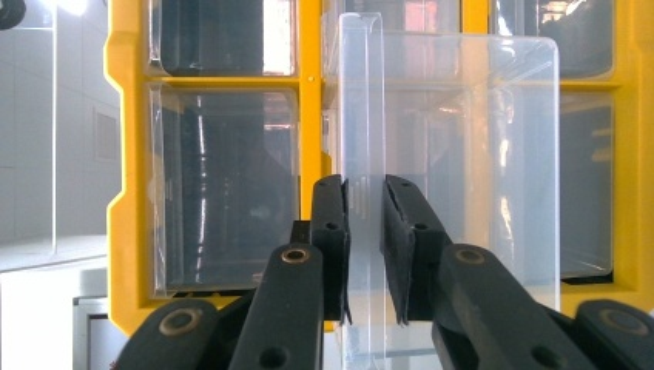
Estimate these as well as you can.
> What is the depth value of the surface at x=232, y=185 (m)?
0.189 meters
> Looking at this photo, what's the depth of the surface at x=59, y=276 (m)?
1.378 meters
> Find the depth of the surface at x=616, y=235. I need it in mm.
200 millimeters
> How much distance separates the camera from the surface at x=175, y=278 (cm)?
18.1 centimeters
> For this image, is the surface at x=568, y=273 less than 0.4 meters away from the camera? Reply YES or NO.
YES
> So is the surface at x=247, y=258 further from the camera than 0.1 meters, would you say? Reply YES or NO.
YES
